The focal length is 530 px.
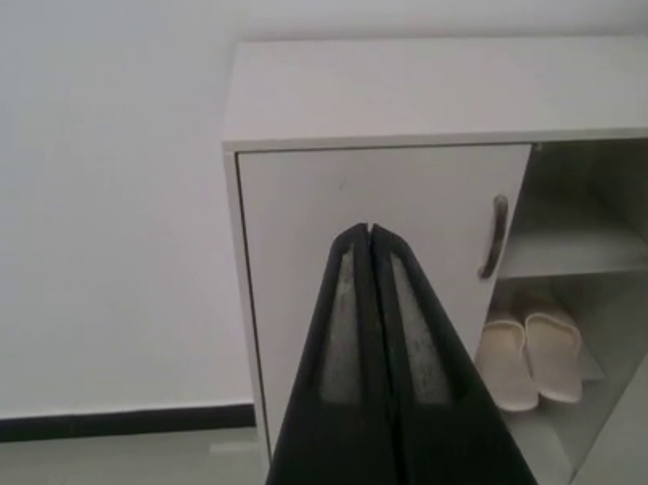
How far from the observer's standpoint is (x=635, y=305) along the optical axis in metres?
0.564

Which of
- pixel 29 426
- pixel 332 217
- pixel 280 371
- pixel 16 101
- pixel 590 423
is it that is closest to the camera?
pixel 332 217

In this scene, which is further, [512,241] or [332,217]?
[512,241]

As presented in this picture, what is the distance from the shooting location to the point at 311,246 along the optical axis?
0.391 meters

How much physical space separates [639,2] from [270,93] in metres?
0.416

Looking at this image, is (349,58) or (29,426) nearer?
(349,58)

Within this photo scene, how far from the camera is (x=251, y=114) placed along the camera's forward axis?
14.65 inches

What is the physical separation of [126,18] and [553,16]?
426mm

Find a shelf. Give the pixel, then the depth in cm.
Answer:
[578, 251], 54.1 cm

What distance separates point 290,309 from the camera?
42.4cm

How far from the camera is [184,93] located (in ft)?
1.835

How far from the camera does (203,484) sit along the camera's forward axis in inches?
31.83

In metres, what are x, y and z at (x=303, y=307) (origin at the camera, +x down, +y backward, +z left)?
(0.053, -0.425, 0.016)

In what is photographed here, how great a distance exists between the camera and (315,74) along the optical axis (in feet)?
1.450

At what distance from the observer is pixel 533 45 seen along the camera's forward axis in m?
0.524

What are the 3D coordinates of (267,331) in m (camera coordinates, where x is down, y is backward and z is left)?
(0.074, -0.436, 0.046)

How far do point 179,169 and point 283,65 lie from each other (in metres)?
0.202

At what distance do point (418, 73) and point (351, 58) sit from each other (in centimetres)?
6.8
